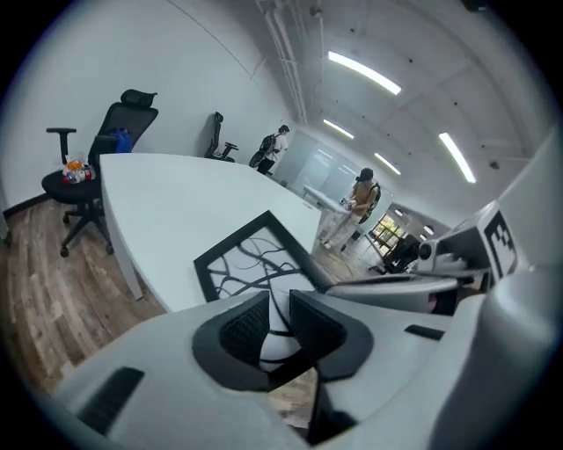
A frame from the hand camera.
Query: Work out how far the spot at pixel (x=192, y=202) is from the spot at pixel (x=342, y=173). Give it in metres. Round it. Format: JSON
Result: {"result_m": 6.1}
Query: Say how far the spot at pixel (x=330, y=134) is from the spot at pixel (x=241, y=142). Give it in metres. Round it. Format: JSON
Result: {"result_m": 4.0}
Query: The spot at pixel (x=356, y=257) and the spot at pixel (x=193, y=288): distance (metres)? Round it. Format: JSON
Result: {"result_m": 3.0}
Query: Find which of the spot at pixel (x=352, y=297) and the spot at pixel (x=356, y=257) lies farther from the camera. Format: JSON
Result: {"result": "spot at pixel (x=356, y=257)"}
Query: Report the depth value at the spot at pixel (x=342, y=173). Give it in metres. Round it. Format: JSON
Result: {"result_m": 5.2}
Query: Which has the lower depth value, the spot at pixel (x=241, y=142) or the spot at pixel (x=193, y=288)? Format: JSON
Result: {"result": "spot at pixel (x=193, y=288)"}
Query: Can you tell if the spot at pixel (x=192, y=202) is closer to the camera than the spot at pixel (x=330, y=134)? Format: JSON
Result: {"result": true}
